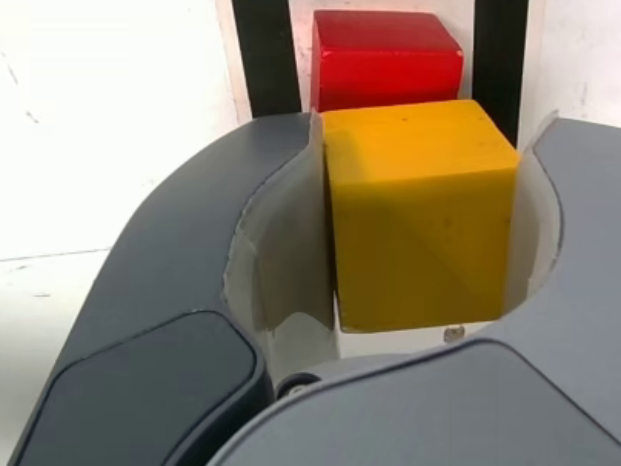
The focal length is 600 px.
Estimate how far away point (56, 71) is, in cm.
20.3
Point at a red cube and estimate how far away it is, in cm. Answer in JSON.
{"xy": [386, 59], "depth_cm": 16.7}
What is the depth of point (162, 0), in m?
0.193
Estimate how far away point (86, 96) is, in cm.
20.8
